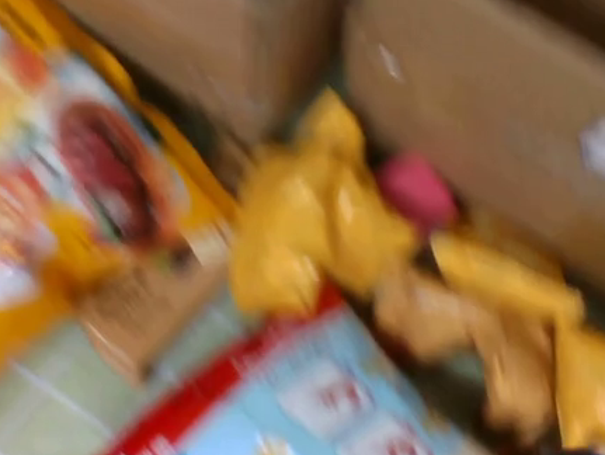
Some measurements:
range to the point at (91, 281) - 405 millimeters.
the point at (145, 243) depth - 402 millimeters.
the point at (281, 124) depth value - 438 millimeters.
the point at (73, 120) range from camera - 389 millimeters.
camera depth of the point at (178, 363) - 432 millimeters.
